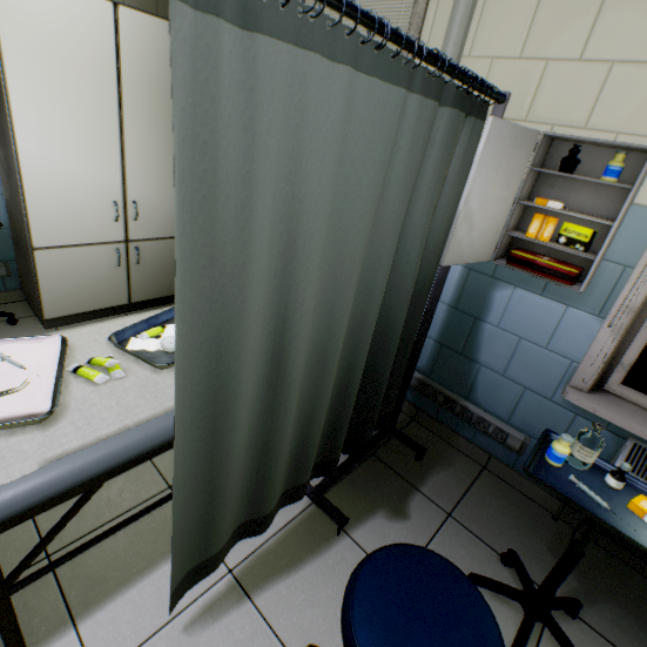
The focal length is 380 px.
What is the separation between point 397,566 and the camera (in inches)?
44.2

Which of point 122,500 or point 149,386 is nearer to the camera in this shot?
point 149,386

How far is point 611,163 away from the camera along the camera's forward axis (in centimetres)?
151

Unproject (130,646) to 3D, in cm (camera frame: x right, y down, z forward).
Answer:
(-65, 109, 130)

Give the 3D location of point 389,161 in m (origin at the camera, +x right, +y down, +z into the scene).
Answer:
(0.20, -0.50, 1.13)

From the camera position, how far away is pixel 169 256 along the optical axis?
10.3ft

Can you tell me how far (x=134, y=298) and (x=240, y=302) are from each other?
8.54ft

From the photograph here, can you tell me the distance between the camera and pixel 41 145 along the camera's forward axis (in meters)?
2.19

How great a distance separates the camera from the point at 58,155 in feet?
7.46

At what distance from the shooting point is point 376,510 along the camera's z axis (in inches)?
76.6

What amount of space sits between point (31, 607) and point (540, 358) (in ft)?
7.86

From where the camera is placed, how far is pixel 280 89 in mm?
715

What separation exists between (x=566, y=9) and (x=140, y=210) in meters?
2.76

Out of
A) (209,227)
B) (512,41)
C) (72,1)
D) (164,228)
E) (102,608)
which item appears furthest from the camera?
(164,228)

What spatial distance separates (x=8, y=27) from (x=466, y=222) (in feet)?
8.34

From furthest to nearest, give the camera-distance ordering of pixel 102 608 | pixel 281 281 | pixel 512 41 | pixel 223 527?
1. pixel 512 41
2. pixel 102 608
3. pixel 223 527
4. pixel 281 281

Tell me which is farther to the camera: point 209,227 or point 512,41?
point 512,41

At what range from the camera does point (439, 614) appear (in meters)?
1.03

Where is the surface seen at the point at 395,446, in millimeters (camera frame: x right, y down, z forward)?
(437, 753, 2357)

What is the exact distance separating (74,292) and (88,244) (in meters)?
0.38

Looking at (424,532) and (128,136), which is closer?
(424,532)

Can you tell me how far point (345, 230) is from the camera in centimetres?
110

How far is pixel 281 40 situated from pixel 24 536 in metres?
1.98
